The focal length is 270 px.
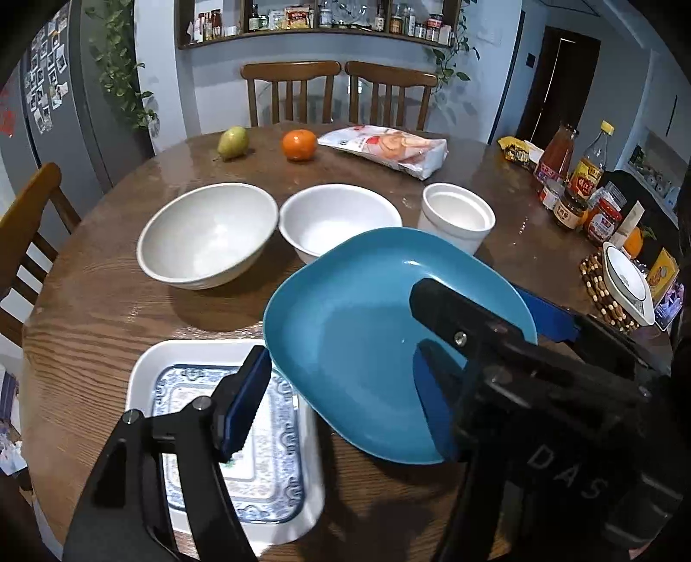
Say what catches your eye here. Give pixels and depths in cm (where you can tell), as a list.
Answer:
- bead trivet (600,294)
- snack bag (389,149): 37.5 cm
- blue plate (346,329): 14.1 cm
- white straight-sided bowl (458,216): 28.7 cm
- pear (233,143): 37.9 cm
- wooden table (99,311)

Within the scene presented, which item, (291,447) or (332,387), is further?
(291,447)

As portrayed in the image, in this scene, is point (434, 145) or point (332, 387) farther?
point (434, 145)

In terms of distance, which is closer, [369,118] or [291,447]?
[291,447]

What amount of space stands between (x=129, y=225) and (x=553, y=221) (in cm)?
72.5

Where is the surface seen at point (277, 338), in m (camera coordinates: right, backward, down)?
(-0.034, -0.124, 0.027)

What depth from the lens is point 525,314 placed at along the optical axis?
115 mm

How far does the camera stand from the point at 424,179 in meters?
0.39

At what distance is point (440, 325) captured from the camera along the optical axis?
91mm

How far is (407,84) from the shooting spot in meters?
0.93

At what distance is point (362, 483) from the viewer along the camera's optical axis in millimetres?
141

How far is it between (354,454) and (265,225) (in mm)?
207

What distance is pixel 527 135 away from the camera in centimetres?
239.4

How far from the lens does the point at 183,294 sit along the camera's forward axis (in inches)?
8.92

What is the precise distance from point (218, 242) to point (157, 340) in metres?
0.12

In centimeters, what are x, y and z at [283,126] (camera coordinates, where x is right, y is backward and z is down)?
(-14.8, -52.6, -36.4)

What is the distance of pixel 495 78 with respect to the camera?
96.9 cm

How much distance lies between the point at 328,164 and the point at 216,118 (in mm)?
1182
